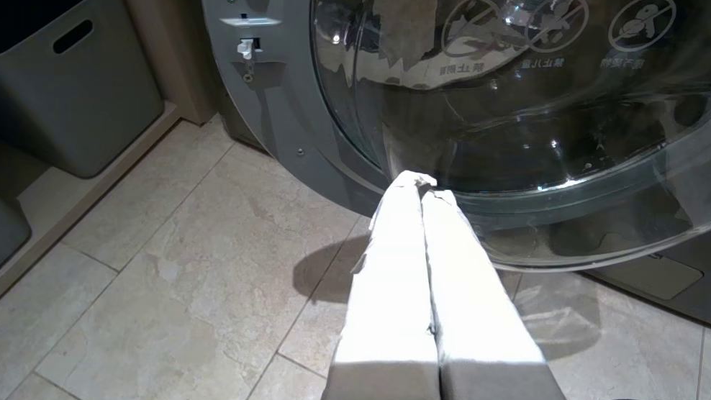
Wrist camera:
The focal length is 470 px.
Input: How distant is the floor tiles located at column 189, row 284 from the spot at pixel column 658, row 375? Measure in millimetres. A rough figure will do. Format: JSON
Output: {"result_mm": 845}
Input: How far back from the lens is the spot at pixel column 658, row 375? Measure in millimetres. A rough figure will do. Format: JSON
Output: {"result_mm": 766}
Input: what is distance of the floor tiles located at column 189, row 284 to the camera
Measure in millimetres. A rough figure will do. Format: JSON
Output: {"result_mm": 875}
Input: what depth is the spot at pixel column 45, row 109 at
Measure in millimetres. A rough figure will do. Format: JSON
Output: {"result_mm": 834}
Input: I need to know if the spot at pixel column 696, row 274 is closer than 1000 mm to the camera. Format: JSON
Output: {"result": true}
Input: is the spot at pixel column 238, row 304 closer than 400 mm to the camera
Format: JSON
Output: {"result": false}
